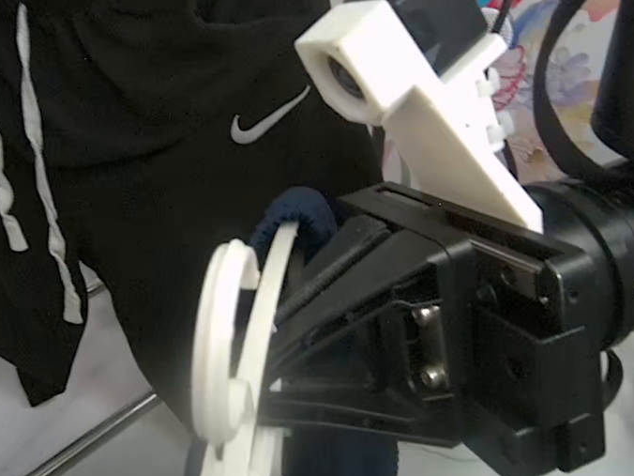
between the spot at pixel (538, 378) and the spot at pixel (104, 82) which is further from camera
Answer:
the spot at pixel (104, 82)
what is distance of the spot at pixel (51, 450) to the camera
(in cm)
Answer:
55.6 centimetres
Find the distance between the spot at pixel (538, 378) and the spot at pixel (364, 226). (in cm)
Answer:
6.8 centimetres
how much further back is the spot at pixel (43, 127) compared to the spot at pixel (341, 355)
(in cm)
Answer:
20.3 centimetres
